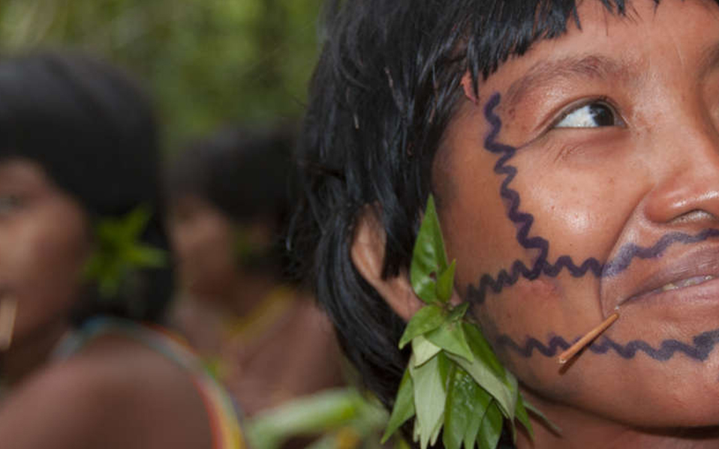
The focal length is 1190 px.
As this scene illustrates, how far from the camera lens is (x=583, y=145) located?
1.61 m

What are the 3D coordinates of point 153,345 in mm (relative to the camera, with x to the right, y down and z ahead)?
(-562, 330, 3263)

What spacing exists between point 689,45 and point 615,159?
192 millimetres

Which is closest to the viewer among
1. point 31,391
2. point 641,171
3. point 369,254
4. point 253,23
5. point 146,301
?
point 641,171

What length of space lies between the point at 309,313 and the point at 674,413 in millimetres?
3900

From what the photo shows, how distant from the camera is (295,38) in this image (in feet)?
14.8

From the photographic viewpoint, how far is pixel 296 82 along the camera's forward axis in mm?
7475

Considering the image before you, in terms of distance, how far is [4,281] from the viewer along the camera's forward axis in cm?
309

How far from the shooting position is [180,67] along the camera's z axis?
8959 millimetres

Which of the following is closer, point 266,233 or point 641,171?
point 641,171

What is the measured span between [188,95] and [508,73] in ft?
25.4

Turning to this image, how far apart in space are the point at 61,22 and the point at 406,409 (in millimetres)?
4564

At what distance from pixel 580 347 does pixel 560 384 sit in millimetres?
74

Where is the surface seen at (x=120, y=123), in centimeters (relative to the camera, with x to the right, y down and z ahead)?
(-69, -29, 342)

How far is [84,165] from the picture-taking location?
326cm

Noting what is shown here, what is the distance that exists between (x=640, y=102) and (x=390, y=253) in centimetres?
52

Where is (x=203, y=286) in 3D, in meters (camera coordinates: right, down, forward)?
(-0.80, 0.32, 6.14)

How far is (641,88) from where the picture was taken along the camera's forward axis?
62.7 inches

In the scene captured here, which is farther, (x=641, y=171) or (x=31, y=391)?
(x=31, y=391)

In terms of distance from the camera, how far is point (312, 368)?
17.4 ft

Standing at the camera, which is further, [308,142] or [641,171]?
[308,142]

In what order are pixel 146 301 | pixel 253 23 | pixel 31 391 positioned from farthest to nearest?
pixel 253 23 > pixel 146 301 > pixel 31 391

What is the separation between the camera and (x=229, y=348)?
6086 millimetres
